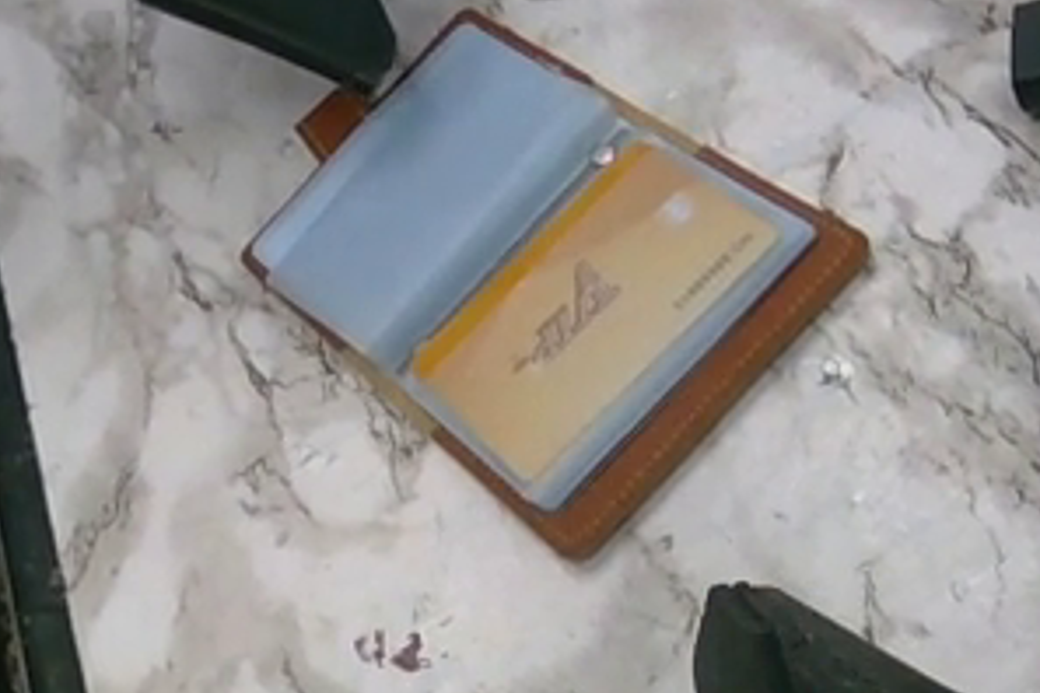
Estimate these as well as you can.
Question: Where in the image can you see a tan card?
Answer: (597,313)

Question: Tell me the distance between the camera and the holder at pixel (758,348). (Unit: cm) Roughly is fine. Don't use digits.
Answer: Thirty-two centimetres

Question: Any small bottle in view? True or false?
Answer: False

